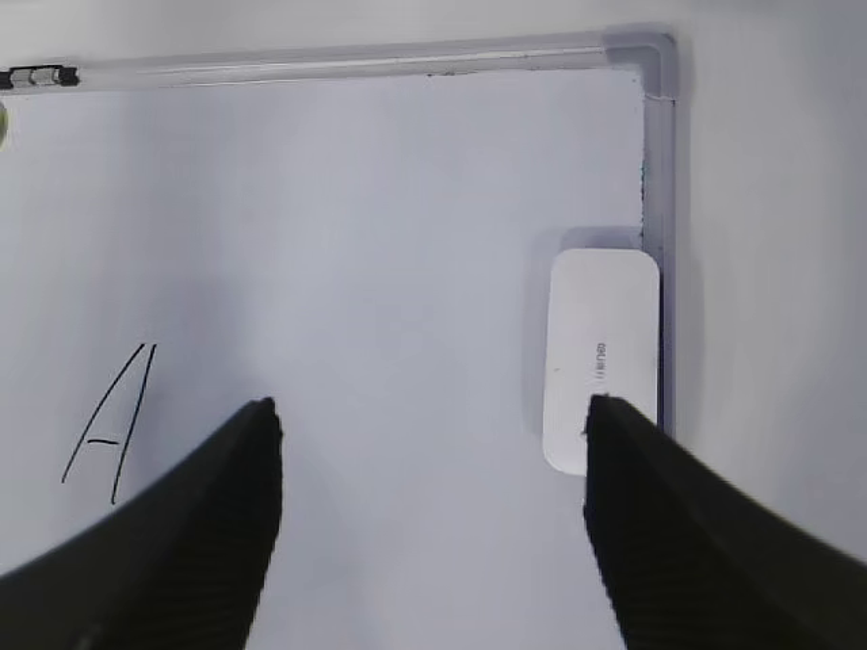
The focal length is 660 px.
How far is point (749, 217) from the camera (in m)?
0.415
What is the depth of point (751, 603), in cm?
6.4
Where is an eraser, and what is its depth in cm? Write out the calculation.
Position in the image: (599, 355)
Edge pixels: (544, 361), (658, 363)
Apparent span = sqrt((658 - 544)^2 + (363 - 361)^2) = 114 px
True span: about 6.4 cm
Distance from the camera = focal length * true span / apparent span = 660 * 6.4 / 114 = 37.1 cm
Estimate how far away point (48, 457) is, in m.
0.487
